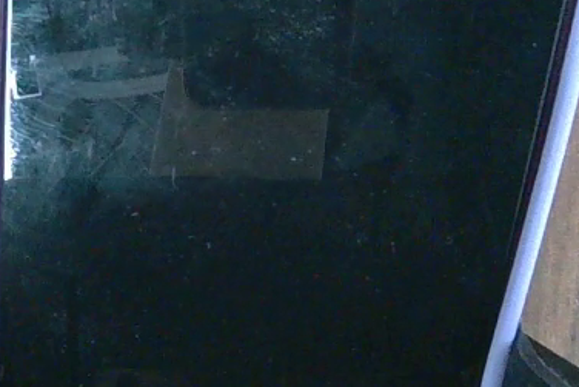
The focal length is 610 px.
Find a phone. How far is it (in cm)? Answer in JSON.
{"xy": [299, 22], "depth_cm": 7.7}
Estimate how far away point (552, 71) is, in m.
0.077
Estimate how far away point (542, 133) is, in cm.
7.8
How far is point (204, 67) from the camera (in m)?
0.078
